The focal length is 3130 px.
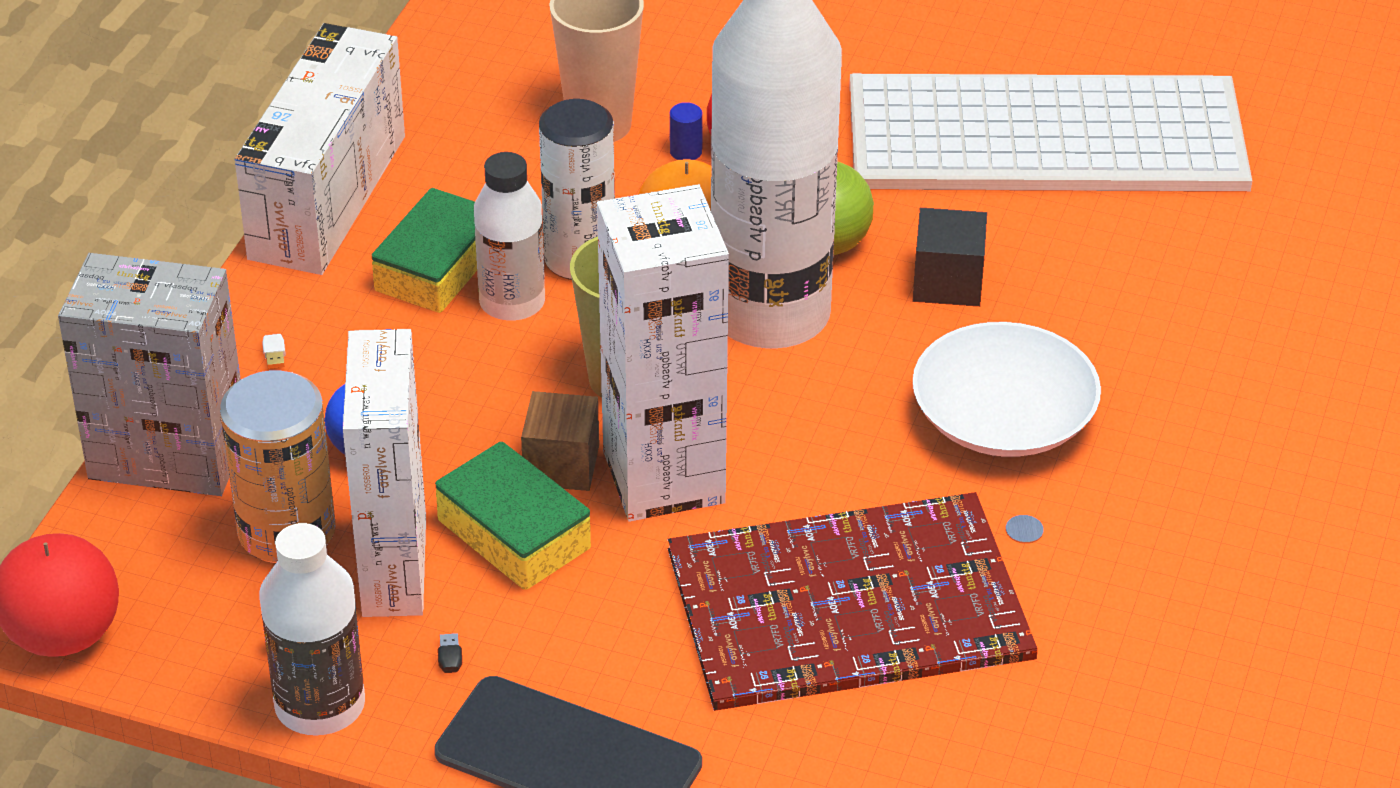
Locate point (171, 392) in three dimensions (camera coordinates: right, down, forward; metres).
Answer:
(-0.351, -0.001, 2.075)

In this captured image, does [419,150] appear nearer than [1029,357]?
No

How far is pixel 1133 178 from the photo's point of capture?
93.27 inches

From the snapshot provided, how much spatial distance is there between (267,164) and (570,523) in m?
0.381

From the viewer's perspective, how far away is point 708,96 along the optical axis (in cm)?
246.2

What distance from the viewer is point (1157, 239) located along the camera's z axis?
2337 mm

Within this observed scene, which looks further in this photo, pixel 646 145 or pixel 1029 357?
pixel 646 145

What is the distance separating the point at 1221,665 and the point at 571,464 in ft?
1.493

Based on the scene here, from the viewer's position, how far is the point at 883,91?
244.4 centimetres

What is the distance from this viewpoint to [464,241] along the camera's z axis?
89.66 inches

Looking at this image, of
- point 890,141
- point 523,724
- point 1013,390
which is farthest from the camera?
point 890,141

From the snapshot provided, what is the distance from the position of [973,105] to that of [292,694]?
781 millimetres

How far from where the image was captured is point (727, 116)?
2123 mm

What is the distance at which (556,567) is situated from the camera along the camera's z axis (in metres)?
2.082

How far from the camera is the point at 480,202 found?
2215mm

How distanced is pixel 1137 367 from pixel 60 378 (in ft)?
4.749

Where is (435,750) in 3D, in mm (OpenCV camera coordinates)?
(-166, 224, 1963)
